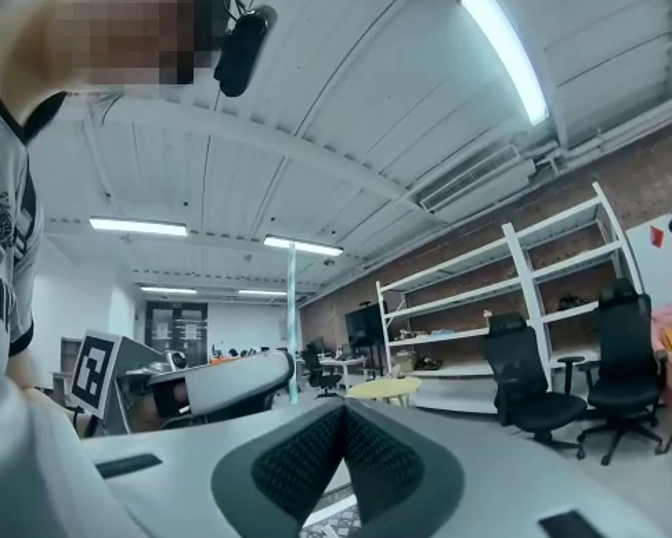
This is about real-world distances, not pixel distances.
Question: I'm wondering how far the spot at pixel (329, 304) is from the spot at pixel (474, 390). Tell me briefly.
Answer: roughly 3.49m

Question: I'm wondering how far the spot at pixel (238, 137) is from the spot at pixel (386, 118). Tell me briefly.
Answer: roughly 1.16m

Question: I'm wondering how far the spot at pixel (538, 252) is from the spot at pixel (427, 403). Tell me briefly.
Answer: roughly 2.11m

